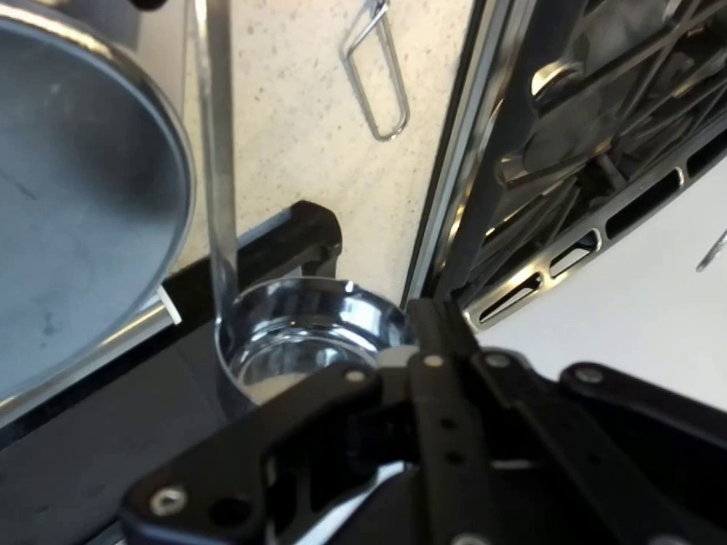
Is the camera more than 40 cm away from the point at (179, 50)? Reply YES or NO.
NO

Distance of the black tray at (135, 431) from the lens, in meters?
roughly 0.272 m

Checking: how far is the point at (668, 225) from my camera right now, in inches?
roughly 27.5 in

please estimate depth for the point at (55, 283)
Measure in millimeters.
roughly 157 mm

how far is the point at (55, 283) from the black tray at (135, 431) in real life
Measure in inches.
roughly 5.5 in

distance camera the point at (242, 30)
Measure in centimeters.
roughly 19.0 cm

